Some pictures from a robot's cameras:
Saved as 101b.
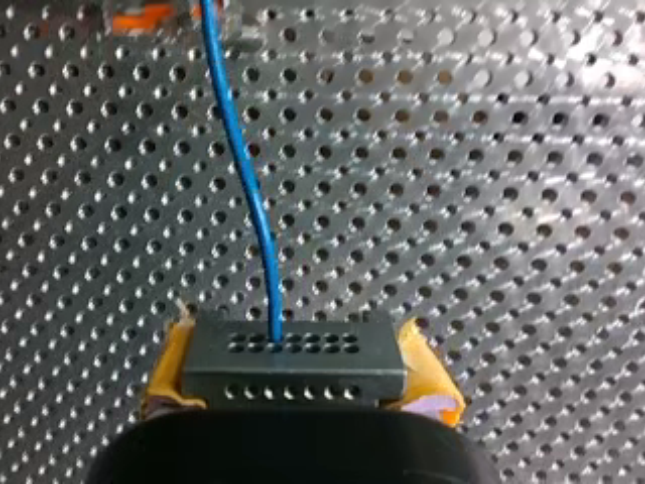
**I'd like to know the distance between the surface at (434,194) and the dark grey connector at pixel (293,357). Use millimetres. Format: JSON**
{"estimate_mm": 236}

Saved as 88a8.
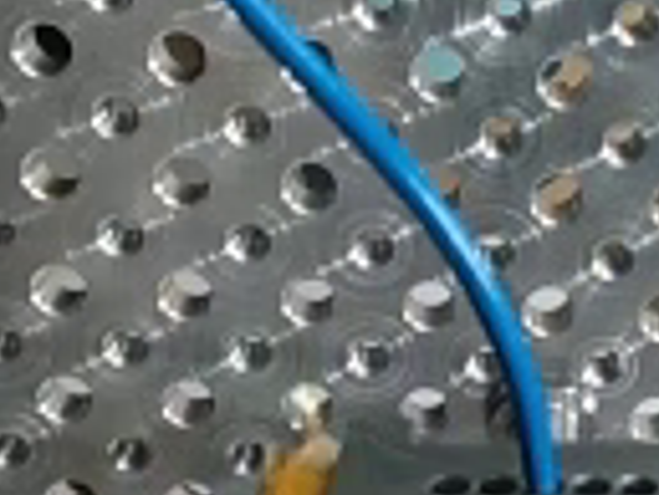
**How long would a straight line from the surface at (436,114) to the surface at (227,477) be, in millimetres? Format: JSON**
{"estimate_mm": 76}

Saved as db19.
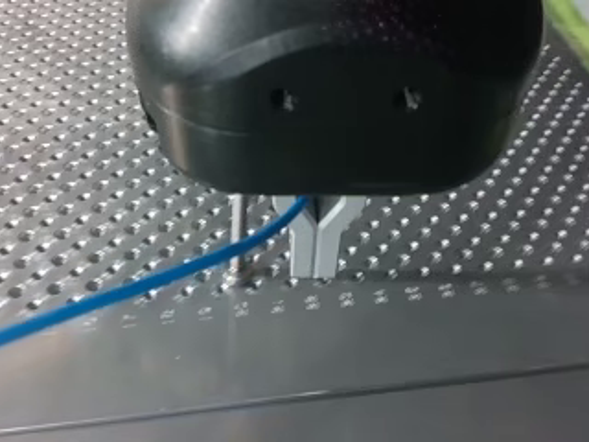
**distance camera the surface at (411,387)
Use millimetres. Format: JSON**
{"estimate_mm": 284}

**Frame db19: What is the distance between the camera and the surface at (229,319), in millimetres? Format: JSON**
{"estimate_mm": 300}

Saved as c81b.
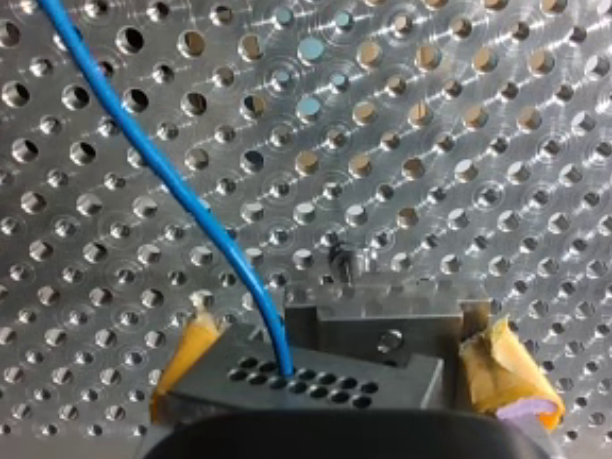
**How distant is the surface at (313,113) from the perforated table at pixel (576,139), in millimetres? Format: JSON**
{"estimate_mm": 98}

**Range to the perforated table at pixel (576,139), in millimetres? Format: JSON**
{"estimate_mm": 235}

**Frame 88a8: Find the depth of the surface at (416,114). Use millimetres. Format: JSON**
{"estimate_mm": 247}

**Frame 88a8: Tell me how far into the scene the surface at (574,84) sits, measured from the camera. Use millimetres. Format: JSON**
{"estimate_mm": 249}

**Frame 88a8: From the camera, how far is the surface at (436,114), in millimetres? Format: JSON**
{"estimate_mm": 246}

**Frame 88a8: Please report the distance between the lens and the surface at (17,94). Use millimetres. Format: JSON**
{"estimate_mm": 251}

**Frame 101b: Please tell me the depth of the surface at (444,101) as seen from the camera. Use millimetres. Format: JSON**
{"estimate_mm": 324}

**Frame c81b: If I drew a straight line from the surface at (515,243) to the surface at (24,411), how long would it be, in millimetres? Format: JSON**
{"estimate_mm": 228}

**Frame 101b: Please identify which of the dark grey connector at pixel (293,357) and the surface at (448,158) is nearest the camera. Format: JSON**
{"estimate": "dark grey connector at pixel (293,357)"}

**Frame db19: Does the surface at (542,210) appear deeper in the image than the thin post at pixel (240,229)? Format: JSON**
{"estimate": true}

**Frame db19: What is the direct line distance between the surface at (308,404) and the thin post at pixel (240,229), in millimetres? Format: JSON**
{"estimate_mm": 94}

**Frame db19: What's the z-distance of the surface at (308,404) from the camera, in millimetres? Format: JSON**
{"estimate_mm": 271}

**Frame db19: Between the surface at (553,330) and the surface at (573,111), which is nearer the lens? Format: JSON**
{"estimate": "surface at (553,330)"}

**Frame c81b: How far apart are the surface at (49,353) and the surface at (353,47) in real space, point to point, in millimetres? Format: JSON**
{"estimate_mm": 179}

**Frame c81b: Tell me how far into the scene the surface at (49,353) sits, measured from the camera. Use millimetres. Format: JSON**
{"estimate_mm": 278}

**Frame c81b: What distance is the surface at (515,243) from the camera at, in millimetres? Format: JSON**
{"estimate_mm": 253}

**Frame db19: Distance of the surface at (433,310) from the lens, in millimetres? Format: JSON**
{"estimate_mm": 318}

